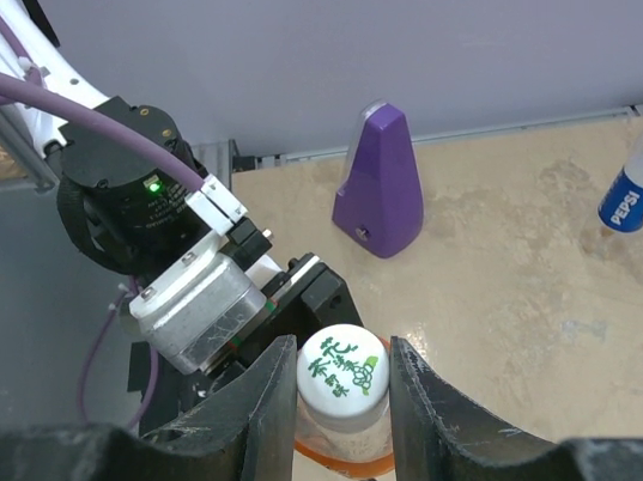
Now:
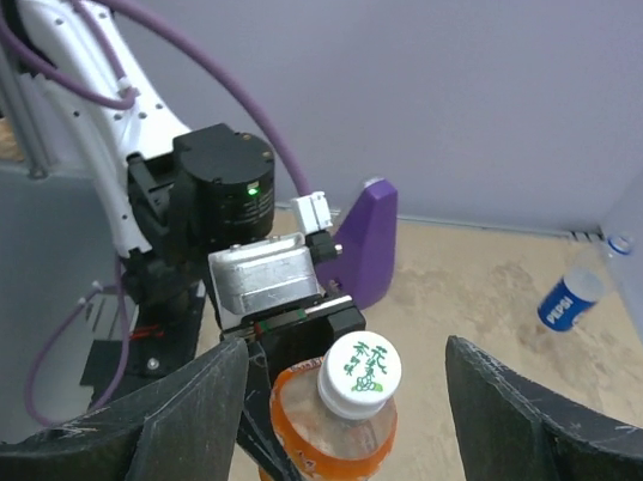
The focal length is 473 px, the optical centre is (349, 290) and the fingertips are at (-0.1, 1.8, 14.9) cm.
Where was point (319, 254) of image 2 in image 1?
[248, 254]
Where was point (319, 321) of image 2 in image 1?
[294, 304]
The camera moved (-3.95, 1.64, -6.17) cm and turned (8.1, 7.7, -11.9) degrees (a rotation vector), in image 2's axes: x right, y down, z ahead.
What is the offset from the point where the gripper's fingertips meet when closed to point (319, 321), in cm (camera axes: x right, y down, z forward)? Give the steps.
Match in image 1: (294, 304)
Lens distortion: small
Without the rotation = (294, 304) rotated by (-8.1, -7.7, 11.9) degrees = (218, 354)
Shift in x = 218 − 319 = -101 px
Pixels from centre = 218 − 349 = -131 px
Depth = (focal length × move right − pixels from centre × move ahead) / shift = (473 × (-3.95) − (-131) × (-6.17)) / (-101) = (-1868.35 − 808.27) / (-101) = -2676.62 / (-101) = 26.5 cm
Right of the camera = (x − centre x) × depth / focal length = (319 − 349) × 26.5 / 473 = -1.7 cm
Down from the camera = (y − centre y) × depth / focal length = (321 − 290) × 26.5 / 473 = 1.7 cm
From the fingertips = (right, down, depth) − fingertips = (-1.7, 1.7, 26.5) − (-0.1, 1.8, 14.9) = (-1.6, -0.1, 11.6) cm
Between the fingers? no
